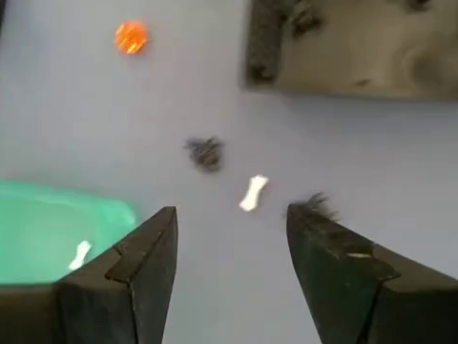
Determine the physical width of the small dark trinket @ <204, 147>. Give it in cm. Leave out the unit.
2.4
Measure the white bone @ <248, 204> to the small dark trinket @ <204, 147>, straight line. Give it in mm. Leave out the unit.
54
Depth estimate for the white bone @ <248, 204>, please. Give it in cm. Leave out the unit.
22.6
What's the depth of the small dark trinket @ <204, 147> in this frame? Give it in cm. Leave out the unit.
23.9
